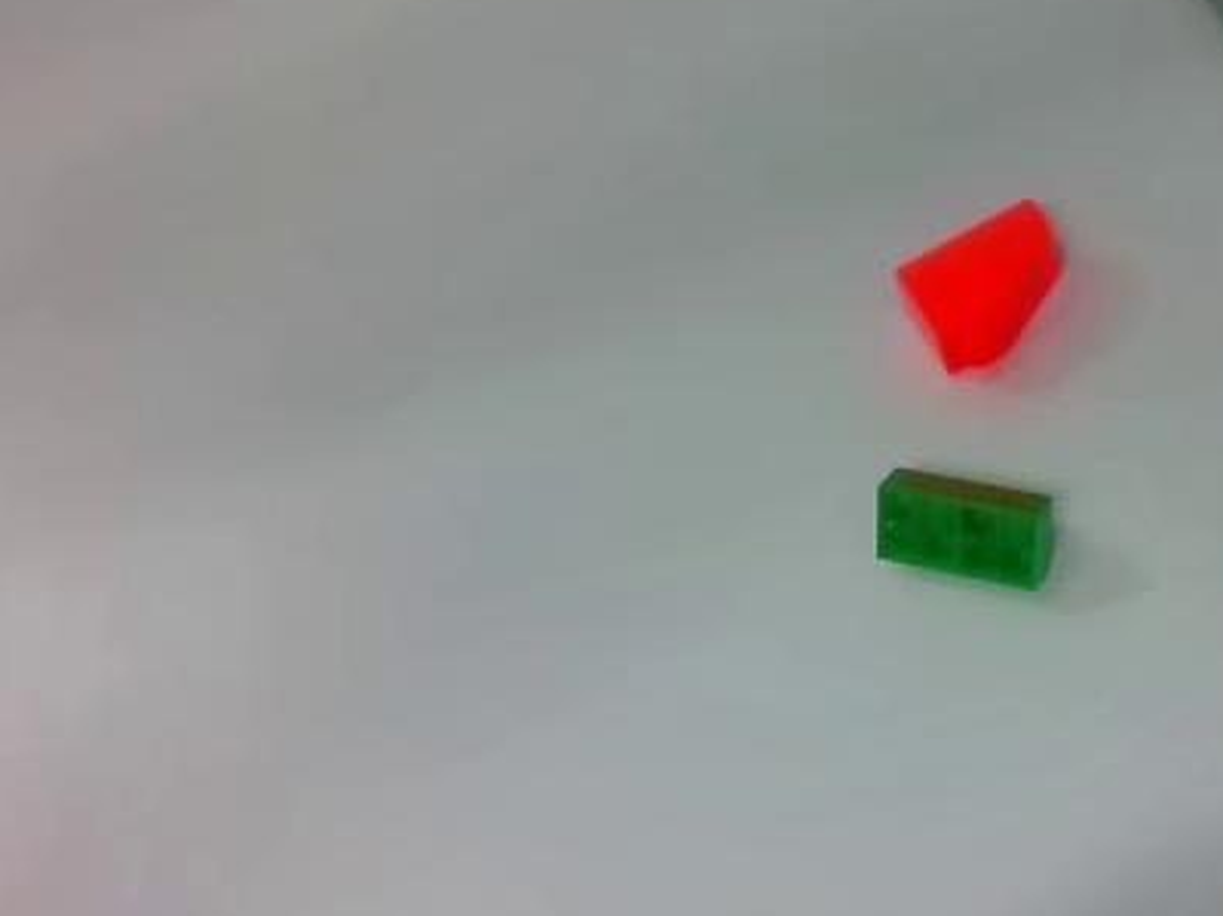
1. Does the small green block seen at (963, 528) measure more than 1.7 inches in width?
Options: No | Yes
No
2. Moving the red block seen at (979, 289) toward the small green block seen at (963, 528): up or down, as seen in the picture?
Options: down | up
down
3. Quick check: is the red block seen at (979, 289) less than 0.6 inches wide?
Options: Yes | No
No
